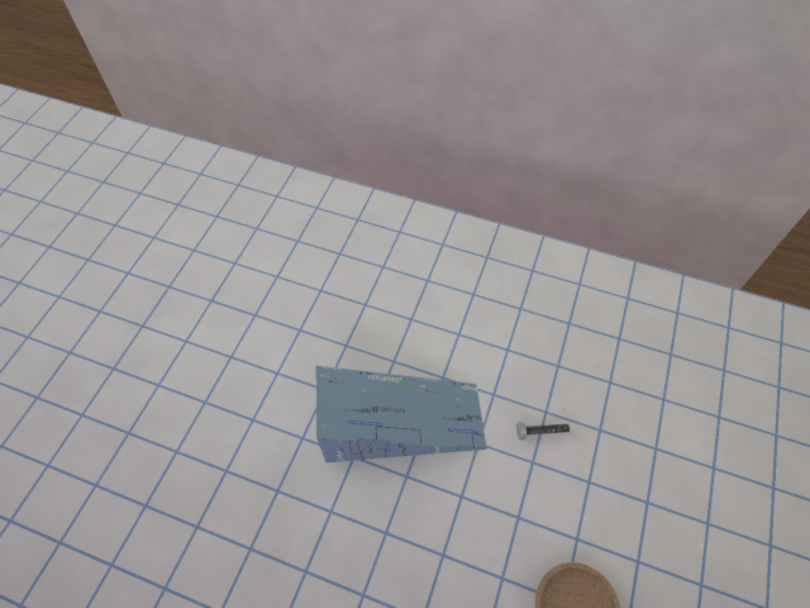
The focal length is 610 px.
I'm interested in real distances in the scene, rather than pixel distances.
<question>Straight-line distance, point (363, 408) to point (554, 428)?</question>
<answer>16.5 cm</answer>
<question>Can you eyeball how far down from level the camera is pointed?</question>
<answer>58 degrees</answer>
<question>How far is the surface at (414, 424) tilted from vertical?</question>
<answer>66 degrees</answer>
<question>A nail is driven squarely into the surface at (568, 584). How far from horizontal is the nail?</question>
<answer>90 degrees</answer>
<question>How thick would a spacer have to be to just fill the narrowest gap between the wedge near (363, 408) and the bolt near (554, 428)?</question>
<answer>2.8 cm</answer>
